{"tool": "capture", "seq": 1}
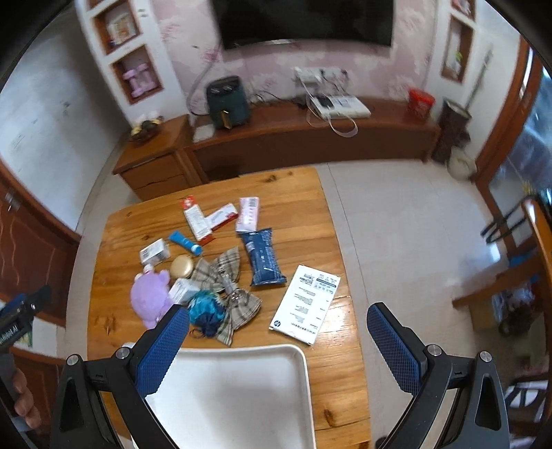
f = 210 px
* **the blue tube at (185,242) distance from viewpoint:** 0.451 m
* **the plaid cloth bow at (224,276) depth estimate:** 0.406 m
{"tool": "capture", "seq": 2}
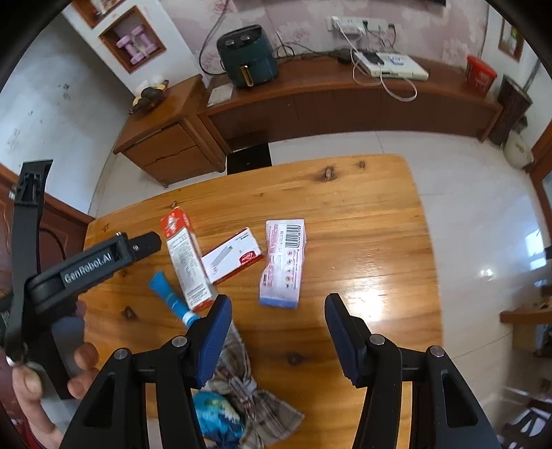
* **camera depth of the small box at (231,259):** 0.236 m
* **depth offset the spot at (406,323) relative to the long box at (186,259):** -0.070 m
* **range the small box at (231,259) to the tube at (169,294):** 0.103 m
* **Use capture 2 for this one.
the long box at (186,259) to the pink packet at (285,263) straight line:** 0.122 m
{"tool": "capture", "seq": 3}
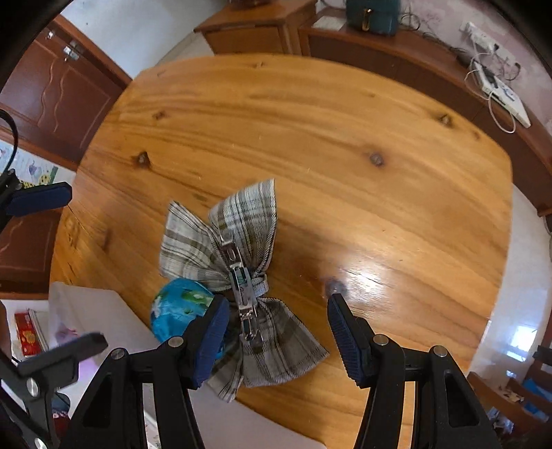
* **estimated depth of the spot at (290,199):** 0.185 m
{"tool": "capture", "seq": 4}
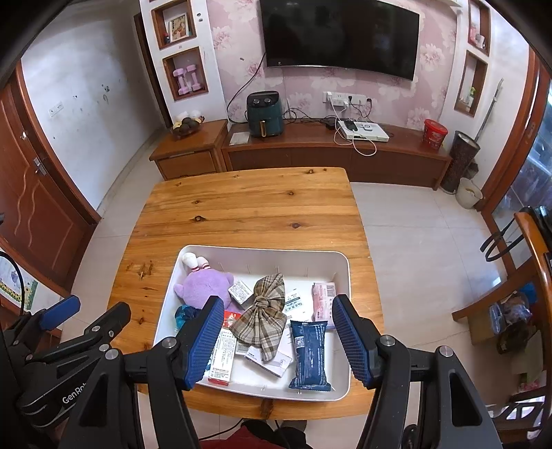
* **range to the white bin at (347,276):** 0.351 m
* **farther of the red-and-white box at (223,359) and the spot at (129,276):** The spot at (129,276)
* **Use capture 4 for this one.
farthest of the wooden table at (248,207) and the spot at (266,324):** The wooden table at (248,207)
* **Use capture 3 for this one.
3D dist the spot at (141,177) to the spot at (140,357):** 0.216 m
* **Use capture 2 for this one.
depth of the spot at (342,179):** 0.243 m
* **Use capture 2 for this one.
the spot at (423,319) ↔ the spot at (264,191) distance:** 0.238 m
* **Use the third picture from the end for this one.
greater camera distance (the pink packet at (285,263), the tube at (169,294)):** The tube
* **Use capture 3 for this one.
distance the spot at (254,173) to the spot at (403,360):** 0.187 m
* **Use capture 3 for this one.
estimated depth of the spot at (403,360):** 0.060 m
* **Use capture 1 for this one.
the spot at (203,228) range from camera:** 0.460 m
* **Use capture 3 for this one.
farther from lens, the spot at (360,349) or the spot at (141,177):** The spot at (141,177)
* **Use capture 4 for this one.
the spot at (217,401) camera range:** 0.297 m
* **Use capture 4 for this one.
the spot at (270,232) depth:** 0.530 m
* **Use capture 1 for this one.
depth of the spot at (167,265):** 0.434 m
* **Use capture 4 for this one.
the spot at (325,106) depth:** 1.350 m
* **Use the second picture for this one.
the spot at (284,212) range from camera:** 0.249 m
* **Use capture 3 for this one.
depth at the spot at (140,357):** 0.062 m
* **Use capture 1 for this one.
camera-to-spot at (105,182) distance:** 1.701 m
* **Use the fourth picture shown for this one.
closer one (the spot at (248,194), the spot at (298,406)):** The spot at (298,406)
